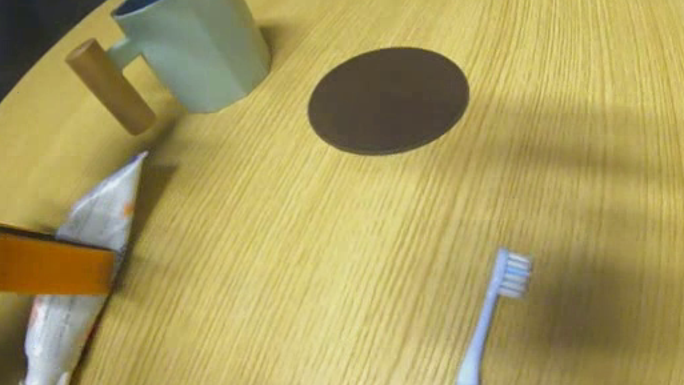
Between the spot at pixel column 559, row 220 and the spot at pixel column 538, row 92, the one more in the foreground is the spot at pixel column 559, row 220.
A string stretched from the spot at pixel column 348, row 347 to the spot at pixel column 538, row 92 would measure 17.9 cm.
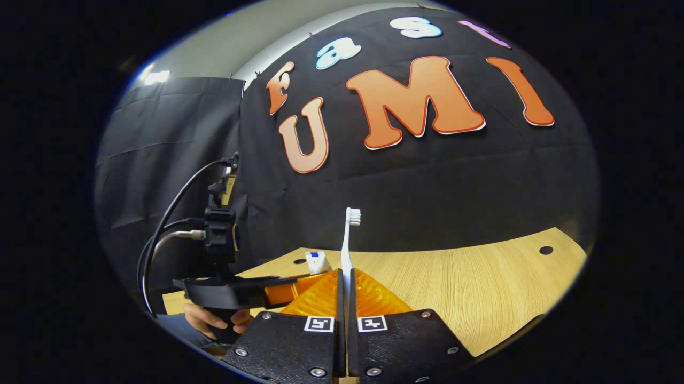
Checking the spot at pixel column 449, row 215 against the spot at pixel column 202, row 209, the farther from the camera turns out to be the spot at pixel column 202, row 209.
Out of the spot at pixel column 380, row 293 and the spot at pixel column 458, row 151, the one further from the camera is the spot at pixel column 458, row 151.
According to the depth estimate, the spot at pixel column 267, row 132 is 78.7 cm from the camera.
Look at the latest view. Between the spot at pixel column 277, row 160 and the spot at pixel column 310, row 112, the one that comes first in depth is the spot at pixel column 310, row 112.
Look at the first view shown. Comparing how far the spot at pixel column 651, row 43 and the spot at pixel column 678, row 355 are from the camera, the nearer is the spot at pixel column 678, row 355.
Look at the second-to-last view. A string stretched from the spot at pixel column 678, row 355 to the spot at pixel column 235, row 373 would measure 19.1 cm.
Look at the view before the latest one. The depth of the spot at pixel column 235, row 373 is 16.9 cm.
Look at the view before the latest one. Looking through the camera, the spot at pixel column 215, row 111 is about 27.9 cm away.
